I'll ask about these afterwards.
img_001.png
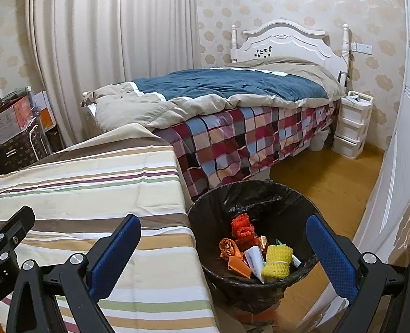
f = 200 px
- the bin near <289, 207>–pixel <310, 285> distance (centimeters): 59
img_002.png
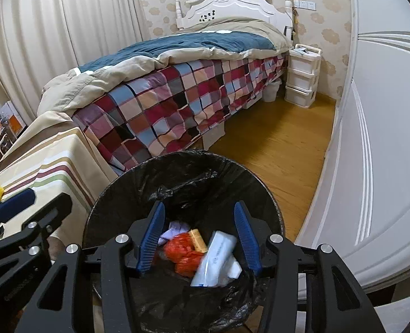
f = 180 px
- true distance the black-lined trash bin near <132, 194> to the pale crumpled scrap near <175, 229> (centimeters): 10
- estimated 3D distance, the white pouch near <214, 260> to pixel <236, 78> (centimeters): 90
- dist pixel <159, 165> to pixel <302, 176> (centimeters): 91
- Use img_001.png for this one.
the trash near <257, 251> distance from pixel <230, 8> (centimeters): 303
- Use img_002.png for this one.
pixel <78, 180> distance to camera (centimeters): 23
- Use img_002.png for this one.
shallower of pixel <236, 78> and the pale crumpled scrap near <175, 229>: pale crumpled scrap near <175, 229>
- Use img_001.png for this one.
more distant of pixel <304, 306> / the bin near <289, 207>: pixel <304, 306>
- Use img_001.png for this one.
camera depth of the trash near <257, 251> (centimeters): 38
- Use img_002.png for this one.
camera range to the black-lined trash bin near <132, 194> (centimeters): 28
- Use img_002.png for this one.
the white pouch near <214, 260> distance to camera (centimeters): 24
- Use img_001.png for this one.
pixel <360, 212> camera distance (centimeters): 98
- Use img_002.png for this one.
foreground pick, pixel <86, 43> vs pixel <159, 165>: pixel <159, 165>
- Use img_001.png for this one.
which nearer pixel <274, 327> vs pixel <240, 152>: pixel <274, 327>
